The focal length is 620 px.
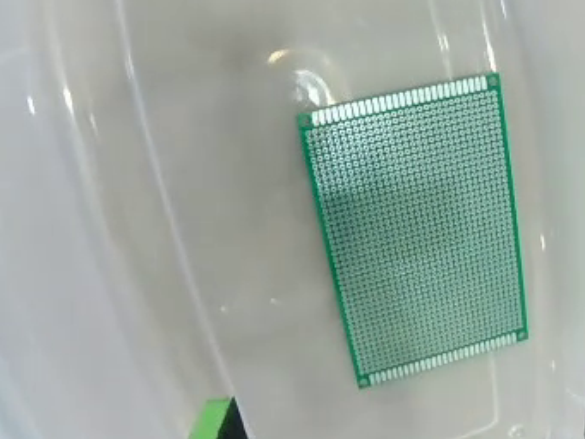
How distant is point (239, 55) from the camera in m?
0.22

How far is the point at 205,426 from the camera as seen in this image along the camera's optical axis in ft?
0.42

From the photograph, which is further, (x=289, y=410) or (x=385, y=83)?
(x=289, y=410)

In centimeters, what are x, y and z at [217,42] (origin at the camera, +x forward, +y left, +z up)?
(21.8, 2.8, 6.4)

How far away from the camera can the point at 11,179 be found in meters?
0.22

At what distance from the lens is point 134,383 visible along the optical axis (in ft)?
0.83

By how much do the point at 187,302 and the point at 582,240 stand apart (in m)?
0.16

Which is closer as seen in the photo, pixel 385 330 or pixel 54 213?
pixel 54 213

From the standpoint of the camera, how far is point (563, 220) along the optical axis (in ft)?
0.78

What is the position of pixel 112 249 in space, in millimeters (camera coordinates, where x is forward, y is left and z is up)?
(235, 70, -11)

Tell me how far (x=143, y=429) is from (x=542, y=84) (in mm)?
220

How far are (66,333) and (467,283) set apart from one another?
169 mm

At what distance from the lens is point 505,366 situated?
0.27 meters

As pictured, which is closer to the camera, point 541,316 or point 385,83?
point 385,83

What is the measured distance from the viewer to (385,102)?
229 mm

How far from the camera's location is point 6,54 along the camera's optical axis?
211 millimetres

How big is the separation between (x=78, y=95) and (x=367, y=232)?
123 mm

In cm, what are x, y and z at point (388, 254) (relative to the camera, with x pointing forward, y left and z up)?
(24.6, -3.8, -1.4)

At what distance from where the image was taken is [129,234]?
23.4 centimetres

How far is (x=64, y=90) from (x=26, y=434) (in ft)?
0.50
